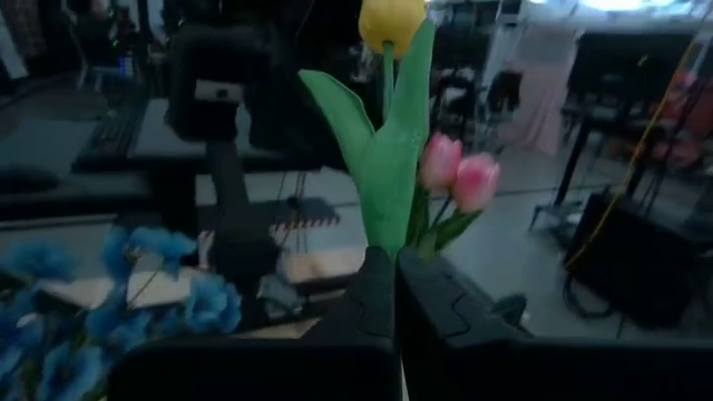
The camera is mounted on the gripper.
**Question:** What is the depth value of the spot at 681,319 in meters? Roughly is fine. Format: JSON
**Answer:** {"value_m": 2.0}

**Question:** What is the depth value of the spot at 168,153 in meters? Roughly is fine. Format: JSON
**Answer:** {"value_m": 0.7}

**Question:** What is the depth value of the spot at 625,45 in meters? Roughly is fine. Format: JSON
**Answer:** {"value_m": 2.3}

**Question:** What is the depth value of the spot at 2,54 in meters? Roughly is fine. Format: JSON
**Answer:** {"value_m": 3.7}

